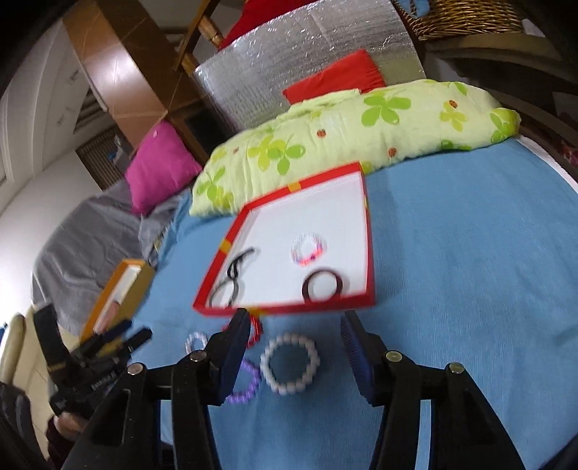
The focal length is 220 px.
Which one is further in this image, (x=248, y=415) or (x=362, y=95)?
(x=362, y=95)

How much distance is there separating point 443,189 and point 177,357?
1.589 feet

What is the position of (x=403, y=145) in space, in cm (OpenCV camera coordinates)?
(19.4, -19.1, 32.1)

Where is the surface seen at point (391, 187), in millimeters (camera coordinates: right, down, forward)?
(157, -108, 320)

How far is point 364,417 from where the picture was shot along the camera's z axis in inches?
5.48

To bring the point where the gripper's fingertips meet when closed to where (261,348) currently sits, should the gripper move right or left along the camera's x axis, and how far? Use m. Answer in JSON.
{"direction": "left", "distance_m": 0.037}

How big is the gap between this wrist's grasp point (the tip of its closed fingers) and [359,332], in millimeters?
46

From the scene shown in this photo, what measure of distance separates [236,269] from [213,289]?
5.3cm

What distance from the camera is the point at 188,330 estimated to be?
1.066 feet

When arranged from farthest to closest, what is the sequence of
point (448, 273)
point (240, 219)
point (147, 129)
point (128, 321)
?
point (147, 129), point (240, 219), point (128, 321), point (448, 273)

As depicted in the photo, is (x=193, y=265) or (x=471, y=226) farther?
(x=193, y=265)

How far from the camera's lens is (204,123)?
36.68 inches

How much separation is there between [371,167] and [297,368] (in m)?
0.348

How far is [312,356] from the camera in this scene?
0.196 m

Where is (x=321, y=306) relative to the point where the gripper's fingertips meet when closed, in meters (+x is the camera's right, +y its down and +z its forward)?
(0.028, 0.015, 0.091)

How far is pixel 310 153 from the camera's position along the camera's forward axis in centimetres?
40.2

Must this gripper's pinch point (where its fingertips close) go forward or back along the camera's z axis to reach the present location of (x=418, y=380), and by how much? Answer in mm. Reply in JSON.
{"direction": "back", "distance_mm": 70}

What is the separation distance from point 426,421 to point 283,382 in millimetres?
140

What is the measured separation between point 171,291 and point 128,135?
3.505ft

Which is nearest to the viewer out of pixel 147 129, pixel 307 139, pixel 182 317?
pixel 182 317

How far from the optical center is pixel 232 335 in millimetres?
92

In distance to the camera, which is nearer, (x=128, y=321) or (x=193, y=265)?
(x=128, y=321)

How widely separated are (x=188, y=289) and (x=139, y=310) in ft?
0.788

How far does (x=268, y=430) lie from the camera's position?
0.544 ft

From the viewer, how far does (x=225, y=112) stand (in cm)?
92.0

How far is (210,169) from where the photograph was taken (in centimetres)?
55.9

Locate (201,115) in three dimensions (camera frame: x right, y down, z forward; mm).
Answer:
(-475, -720, 911)
